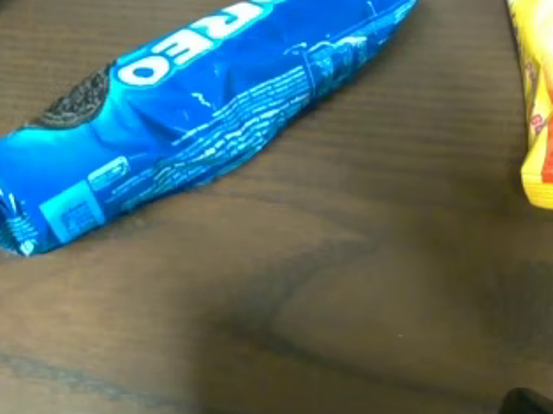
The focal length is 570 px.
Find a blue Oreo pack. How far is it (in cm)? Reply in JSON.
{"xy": [168, 120], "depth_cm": 19.2}
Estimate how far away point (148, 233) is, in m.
0.21
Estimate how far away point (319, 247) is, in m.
0.21
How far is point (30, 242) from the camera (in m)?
0.18
